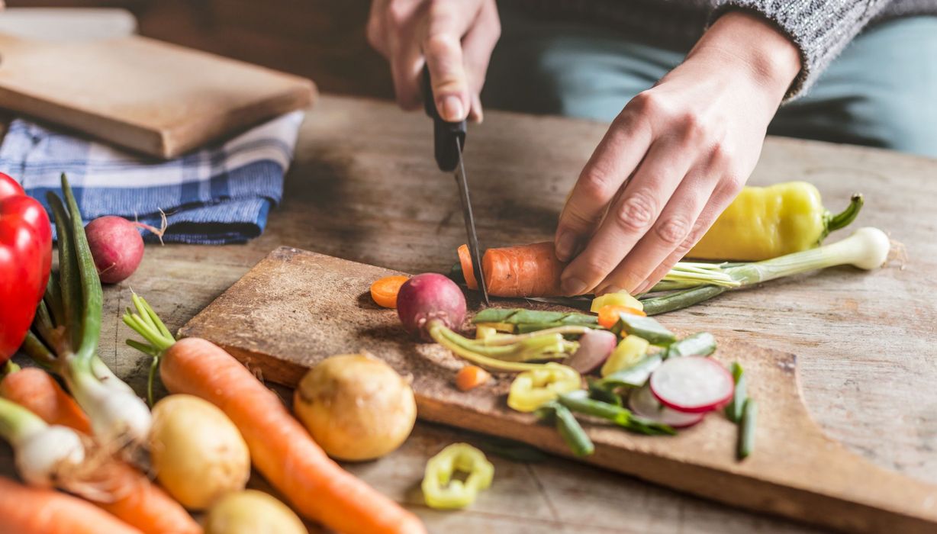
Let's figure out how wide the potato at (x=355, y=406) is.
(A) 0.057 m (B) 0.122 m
(A) 0.057 m
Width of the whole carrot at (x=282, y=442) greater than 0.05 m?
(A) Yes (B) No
(B) No
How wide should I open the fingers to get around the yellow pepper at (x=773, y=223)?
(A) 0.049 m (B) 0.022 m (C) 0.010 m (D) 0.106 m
(A) 0.049 m
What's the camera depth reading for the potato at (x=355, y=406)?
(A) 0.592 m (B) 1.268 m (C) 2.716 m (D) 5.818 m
(A) 0.592 m
